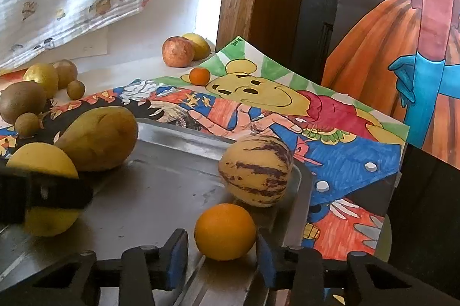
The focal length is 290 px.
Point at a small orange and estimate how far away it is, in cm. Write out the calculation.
Position in the image: (224, 232)
Endpoints: (196, 242), (253, 222)
Apparent size = √((253 − 196)² + (242 − 222)²) = 60 px
Actual size ≈ 3.0 cm
Distance = focal length × actual size / apparent size = 290 × 3.0 / 60 = 14.5 cm
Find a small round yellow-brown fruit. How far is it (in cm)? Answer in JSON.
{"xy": [41, 73], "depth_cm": 30.3}
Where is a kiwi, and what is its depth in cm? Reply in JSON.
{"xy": [20, 97], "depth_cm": 25.0}
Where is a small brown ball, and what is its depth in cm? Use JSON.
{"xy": [28, 123], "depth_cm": 24.6}
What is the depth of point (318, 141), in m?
0.264
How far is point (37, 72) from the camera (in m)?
0.301
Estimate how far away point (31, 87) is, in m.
0.263
